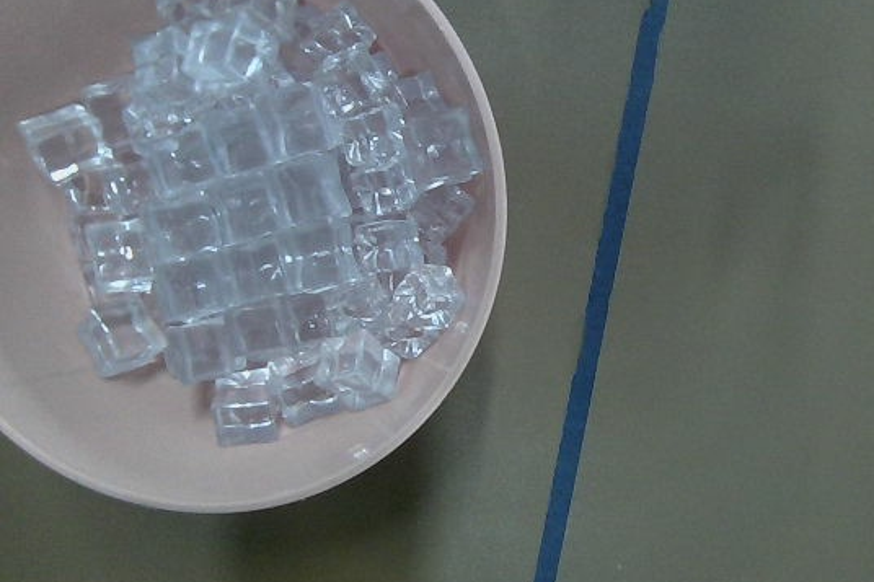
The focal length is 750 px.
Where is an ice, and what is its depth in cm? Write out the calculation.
Pixel: (62, 139)
Edges: (31, 156), (99, 124)
Span in pixels = √((99 - 31)² + (156 - 124)²) = 75 px
True span ≈ 2.8 cm
Distance from the camera = focal length · true span / span in pixels = 750 · 2.8 / 75 = 28.0 cm
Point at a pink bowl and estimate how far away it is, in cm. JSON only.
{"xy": [132, 437], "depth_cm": 28.5}
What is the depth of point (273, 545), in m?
0.356
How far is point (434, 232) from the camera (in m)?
0.290
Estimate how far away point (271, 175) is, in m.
0.278
